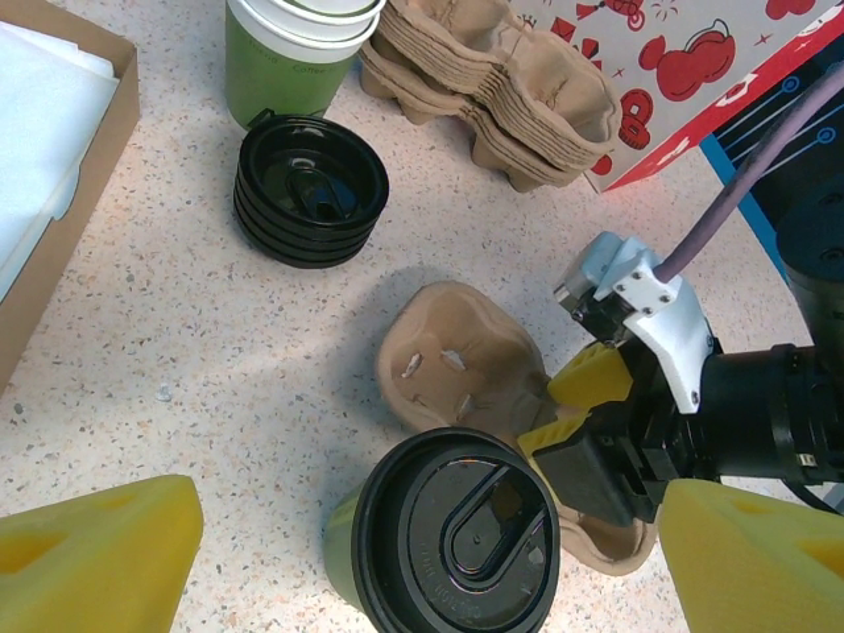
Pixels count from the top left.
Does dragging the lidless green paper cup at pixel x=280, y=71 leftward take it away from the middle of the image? Yes
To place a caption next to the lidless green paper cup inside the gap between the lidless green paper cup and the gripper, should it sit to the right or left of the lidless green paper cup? Right
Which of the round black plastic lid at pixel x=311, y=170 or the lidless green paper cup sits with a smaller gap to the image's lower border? The round black plastic lid
